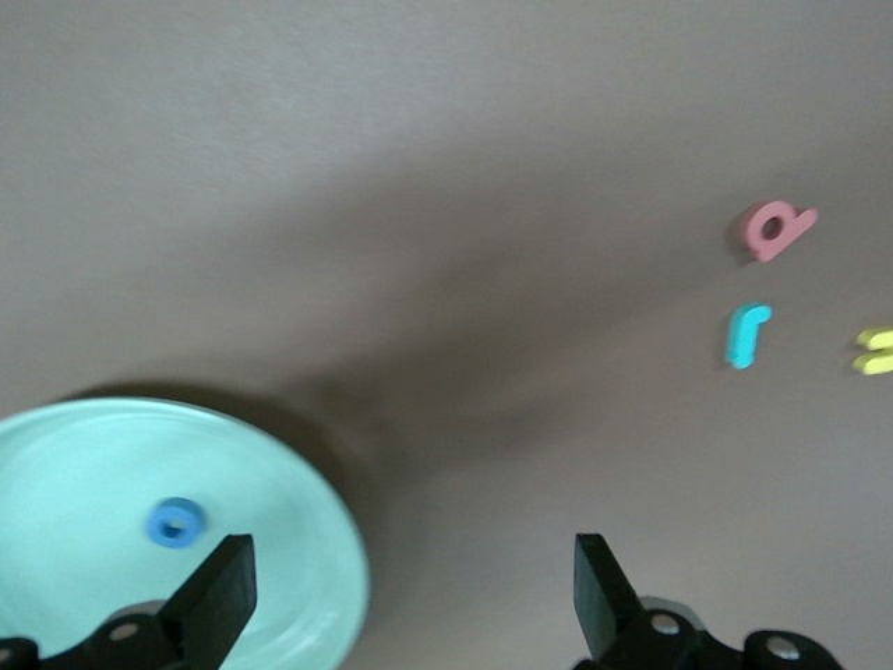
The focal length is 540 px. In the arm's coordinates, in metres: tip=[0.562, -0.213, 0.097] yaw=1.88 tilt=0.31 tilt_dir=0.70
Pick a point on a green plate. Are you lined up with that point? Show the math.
Green plate: pixel (88, 466)
Spot straight below the gripper: (402, 393)
Offset right in the image ≈ -0.145 m
Offset up in the image ≈ -0.022 m
Image right, in the arm's axes = (cos(yaw), sin(yaw)) = (cos(1.88), sin(1.88)) = (-0.304, 0.953)
Image up, in the arm's axes = (-sin(yaw), cos(yaw)) = (-0.953, -0.304)
Move = offset right * image right + offset up * image up = -0.145 * (-0.304, 0.953) + (-0.022) * (-0.953, -0.304) = (0.065, -0.131) m
New position = tip + move = (0.562, -0.213) + (0.065, -0.131) = (0.627, -0.344) m
Distance to move = sqrt(0.065^2 + (-0.131)^2) = 0.146 m
Lined up (within 0.02 m)? 0.146 >= 0.02, so no
